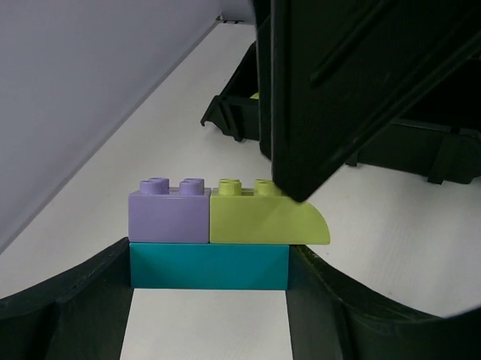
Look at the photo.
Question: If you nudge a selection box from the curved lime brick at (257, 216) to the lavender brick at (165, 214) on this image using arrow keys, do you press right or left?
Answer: Left.

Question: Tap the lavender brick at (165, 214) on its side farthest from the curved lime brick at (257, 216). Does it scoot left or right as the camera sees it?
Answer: Right.

